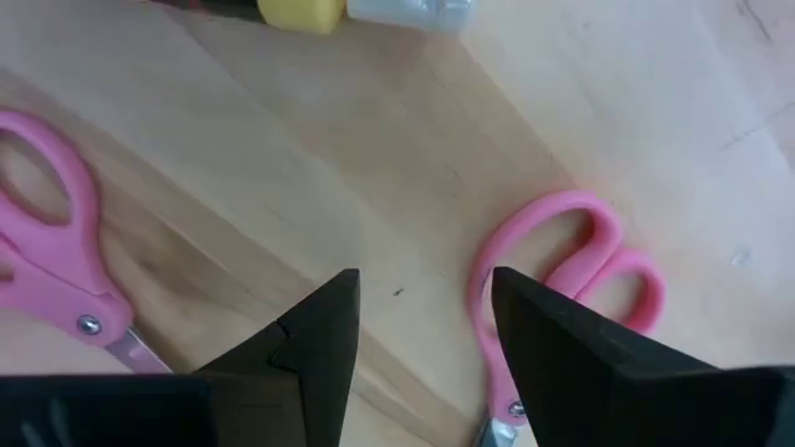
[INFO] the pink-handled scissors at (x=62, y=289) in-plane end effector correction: Left 10.5 cm and down 0.3 cm
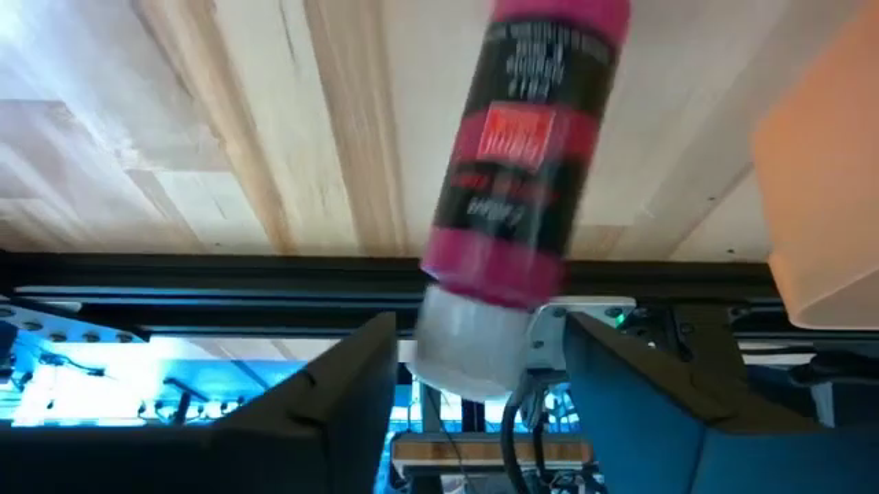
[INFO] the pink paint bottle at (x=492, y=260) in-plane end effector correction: Right 0.1 cm and up 2.0 cm
